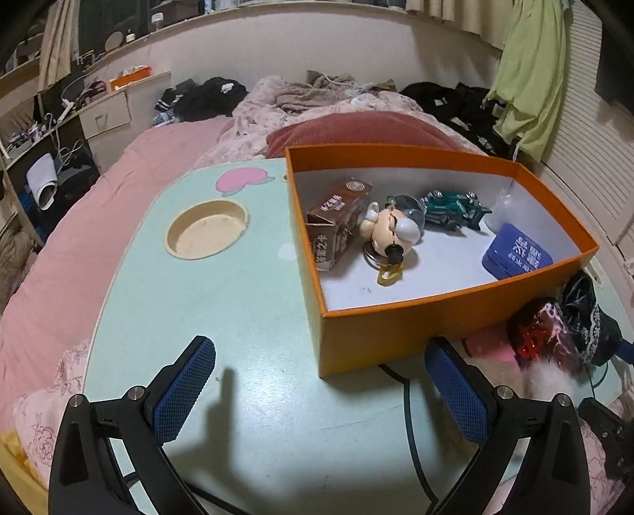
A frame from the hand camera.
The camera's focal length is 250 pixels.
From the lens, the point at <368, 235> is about 17.6 cm away.
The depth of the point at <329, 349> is 9.3 cm.
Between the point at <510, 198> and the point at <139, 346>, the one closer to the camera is the point at <139, 346>.
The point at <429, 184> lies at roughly 19.4 cm from the camera.
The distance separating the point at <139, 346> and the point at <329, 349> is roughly 12.7 cm.
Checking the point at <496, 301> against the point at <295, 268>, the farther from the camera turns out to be the point at <295, 268>.
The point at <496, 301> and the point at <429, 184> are 12.8 cm apart.
